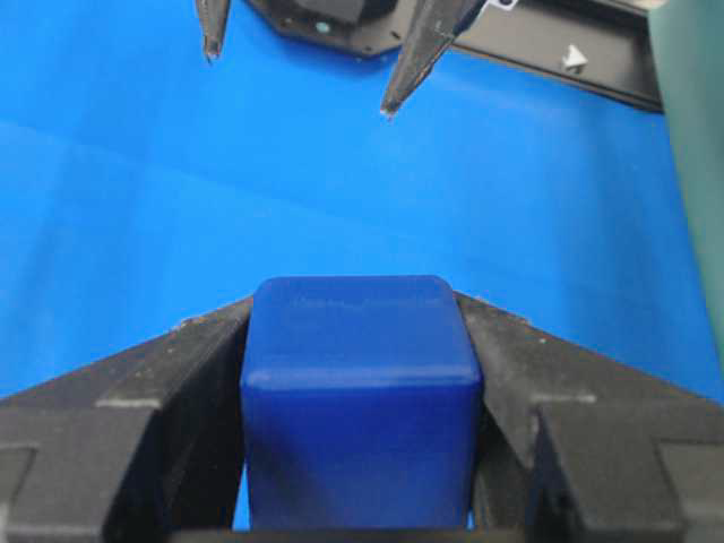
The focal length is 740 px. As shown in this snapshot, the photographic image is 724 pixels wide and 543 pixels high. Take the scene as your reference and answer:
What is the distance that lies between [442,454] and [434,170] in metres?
0.528

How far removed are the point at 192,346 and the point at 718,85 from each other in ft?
2.362

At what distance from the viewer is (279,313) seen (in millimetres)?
128

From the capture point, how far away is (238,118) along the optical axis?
1.964 ft

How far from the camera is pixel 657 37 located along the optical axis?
800 millimetres

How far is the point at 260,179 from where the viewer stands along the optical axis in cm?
57.3

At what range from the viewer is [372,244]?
572 millimetres

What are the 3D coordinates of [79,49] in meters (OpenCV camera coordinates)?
(-0.222, -0.185, 0.585)

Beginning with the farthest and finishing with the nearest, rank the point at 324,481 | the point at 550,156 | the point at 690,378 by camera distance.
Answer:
the point at 550,156
the point at 690,378
the point at 324,481

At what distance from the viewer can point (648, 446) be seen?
8.0cm

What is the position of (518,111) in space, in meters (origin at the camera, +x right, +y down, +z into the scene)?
(0.151, -0.159, 0.691)

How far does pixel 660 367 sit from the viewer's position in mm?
588

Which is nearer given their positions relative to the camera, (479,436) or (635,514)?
(635,514)

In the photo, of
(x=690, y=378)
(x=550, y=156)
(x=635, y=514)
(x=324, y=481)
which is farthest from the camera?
(x=550, y=156)

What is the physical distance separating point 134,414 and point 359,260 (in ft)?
1.555

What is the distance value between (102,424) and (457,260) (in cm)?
51.4

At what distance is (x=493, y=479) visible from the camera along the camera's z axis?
4.73 inches

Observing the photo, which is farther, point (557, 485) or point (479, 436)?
point (479, 436)

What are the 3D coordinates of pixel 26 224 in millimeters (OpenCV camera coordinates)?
(-222, -37, 490)

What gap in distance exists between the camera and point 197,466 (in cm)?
11.8

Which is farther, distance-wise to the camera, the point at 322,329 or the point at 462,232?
the point at 462,232

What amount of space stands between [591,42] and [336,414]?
0.770 m
